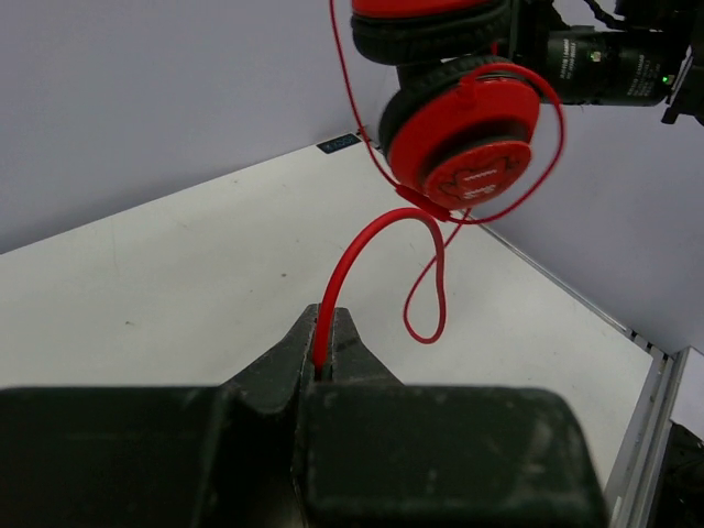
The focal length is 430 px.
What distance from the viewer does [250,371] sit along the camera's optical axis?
9.0 cm

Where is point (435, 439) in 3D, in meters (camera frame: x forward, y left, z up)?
(0.032, -0.007, -0.013)

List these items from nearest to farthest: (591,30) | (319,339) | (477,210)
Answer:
(319,339) → (591,30) → (477,210)

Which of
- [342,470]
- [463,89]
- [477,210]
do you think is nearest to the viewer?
[342,470]

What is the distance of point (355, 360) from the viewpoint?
0.313 feet

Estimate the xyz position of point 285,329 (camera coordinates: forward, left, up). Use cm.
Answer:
(55.6, 7.5, -7.9)

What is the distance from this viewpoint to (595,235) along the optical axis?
752mm

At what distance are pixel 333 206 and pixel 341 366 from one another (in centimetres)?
66.5

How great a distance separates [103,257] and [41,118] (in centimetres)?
17.5

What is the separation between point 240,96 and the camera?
0.644 meters

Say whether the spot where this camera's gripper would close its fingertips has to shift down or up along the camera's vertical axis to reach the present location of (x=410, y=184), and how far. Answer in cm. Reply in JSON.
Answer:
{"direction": "up", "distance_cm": 6.5}

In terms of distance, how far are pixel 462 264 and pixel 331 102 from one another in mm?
386

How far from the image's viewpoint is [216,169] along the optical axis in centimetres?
70.8

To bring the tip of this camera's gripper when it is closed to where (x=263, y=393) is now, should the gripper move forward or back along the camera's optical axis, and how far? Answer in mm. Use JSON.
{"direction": "back", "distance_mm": 73}

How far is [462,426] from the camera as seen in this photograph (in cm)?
3.3

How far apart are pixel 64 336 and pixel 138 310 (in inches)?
3.12

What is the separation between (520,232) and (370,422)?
0.878m

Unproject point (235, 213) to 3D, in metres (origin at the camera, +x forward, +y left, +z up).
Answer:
(0.667, 0.166, 0.084)

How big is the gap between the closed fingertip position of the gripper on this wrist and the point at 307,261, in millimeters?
498

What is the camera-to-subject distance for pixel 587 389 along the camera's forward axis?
623mm

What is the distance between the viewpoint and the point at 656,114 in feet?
2.066

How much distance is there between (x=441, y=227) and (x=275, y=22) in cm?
42.7

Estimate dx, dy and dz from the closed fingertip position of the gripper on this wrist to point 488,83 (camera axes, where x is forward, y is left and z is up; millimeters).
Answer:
(55, -74, 105)

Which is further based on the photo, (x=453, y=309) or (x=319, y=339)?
(x=453, y=309)

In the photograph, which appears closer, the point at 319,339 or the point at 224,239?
the point at 319,339

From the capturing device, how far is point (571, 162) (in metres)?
0.729

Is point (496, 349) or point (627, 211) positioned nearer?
point (496, 349)
